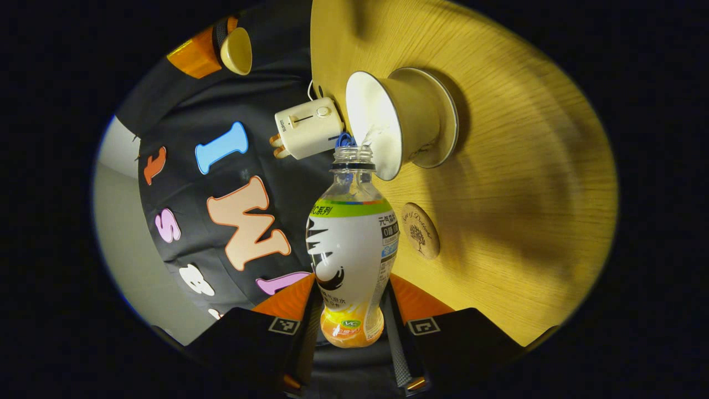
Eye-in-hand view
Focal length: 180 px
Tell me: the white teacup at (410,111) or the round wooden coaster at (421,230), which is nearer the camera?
The white teacup sits closer.

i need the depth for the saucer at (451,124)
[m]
Around 0.075 metres.

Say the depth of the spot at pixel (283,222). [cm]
64.2 centimetres from the camera.

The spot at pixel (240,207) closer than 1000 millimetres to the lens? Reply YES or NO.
YES

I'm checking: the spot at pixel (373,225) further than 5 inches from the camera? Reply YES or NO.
NO

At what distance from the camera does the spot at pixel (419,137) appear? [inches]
About 3.1 inches from the camera.

